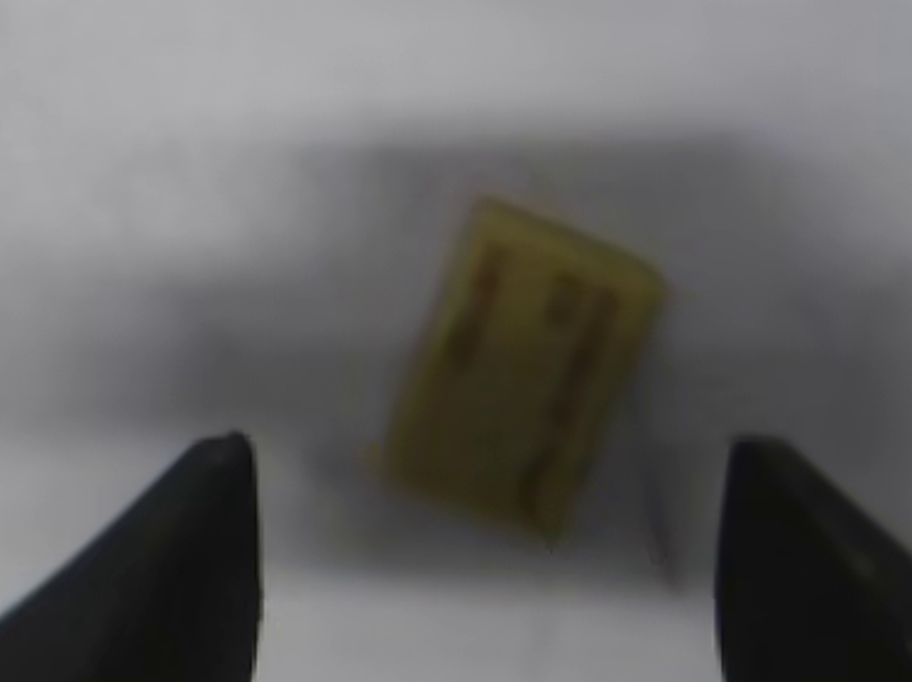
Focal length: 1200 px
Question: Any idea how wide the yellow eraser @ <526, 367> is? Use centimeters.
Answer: around 2.4 centimeters

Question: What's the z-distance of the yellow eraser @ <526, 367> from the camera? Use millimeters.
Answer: around 136 millimeters

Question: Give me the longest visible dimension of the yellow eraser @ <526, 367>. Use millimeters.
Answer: around 36 millimeters

